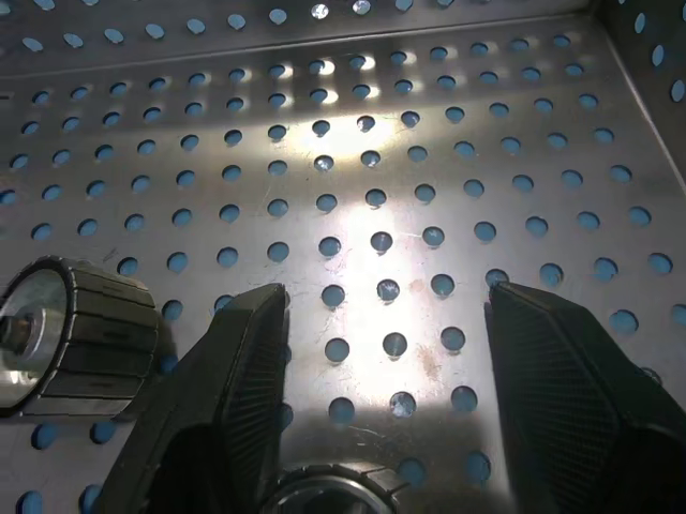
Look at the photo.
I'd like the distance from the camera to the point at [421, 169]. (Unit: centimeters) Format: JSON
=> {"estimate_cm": 12.9}
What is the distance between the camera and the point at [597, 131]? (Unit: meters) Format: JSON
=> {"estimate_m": 0.131}
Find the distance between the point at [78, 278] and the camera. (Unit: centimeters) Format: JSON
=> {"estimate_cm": 8.9}
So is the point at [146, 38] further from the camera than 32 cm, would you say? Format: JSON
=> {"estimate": false}
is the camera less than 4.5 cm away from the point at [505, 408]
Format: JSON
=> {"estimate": false}
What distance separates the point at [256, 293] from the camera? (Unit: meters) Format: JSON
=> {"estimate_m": 0.100}
